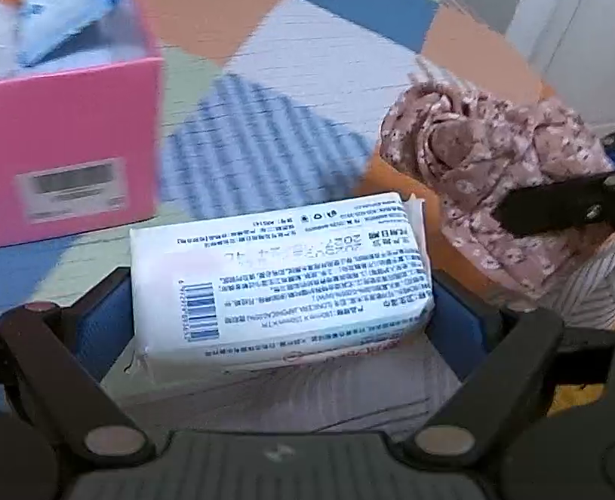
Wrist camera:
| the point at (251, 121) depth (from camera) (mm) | 359 |
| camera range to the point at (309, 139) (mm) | 360 |
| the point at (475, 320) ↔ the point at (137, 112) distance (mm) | 169 |
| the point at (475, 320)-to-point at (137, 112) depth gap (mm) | 109 |
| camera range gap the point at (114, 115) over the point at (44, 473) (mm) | 164 |
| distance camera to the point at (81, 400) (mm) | 72 |
